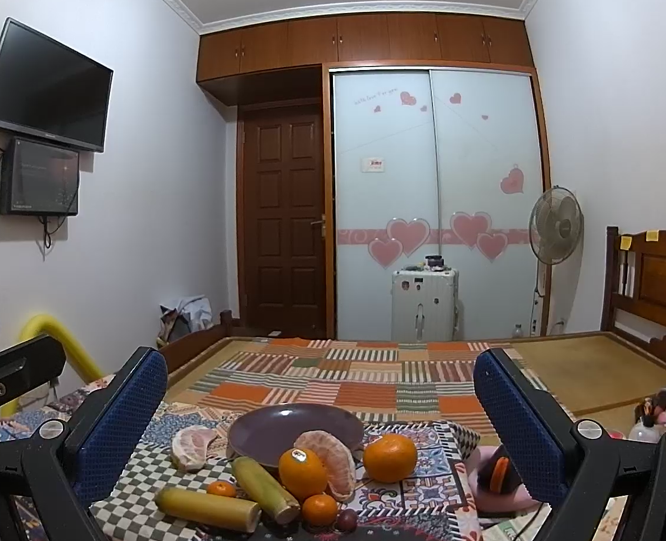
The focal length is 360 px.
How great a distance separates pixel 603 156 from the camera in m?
1.435

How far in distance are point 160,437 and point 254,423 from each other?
0.153m

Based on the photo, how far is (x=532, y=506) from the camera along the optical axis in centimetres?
47.3

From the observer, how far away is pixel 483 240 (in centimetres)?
226.8

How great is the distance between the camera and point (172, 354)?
119.2 centimetres

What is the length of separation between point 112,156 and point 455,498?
1.997 metres

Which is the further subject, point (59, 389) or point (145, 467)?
point (59, 389)

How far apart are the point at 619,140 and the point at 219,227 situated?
2954 mm

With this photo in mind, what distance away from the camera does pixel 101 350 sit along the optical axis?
5.015 ft

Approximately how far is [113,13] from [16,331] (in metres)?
1.699

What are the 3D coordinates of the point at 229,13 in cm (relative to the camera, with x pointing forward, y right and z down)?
(220.0, -77.9, -196.2)

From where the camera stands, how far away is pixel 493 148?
7.222 feet

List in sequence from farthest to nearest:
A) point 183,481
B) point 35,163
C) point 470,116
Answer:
point 470,116 > point 35,163 > point 183,481

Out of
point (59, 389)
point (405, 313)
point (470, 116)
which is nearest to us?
point (59, 389)

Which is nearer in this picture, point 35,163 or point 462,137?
point 35,163

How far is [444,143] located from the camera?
7.406ft

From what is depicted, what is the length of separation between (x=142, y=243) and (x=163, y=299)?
0.415m

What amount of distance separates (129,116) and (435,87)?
1.985 meters

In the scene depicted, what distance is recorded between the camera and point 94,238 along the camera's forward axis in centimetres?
150.6

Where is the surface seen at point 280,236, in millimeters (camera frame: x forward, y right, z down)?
(3094, -446, -294)

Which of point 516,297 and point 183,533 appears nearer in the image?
point 183,533

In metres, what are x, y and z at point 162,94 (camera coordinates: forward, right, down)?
(1.999, -1.119, -1.145)

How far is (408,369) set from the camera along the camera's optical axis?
126.7 cm
